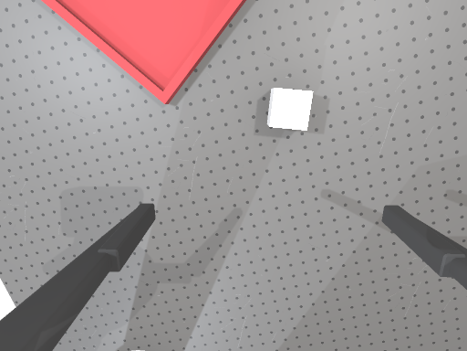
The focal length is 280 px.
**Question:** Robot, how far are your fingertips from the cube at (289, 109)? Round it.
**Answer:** 0.14 m.

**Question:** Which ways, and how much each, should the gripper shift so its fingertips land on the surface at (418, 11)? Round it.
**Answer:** Right by 0.14 m, up by 0.11 m, forward by 0.16 m.

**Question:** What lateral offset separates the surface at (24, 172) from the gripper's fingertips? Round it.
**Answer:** Left by 0.24 m.

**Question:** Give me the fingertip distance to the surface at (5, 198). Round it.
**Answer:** 0.32 m.

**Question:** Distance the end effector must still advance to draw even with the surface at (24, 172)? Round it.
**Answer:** 0.17 m.

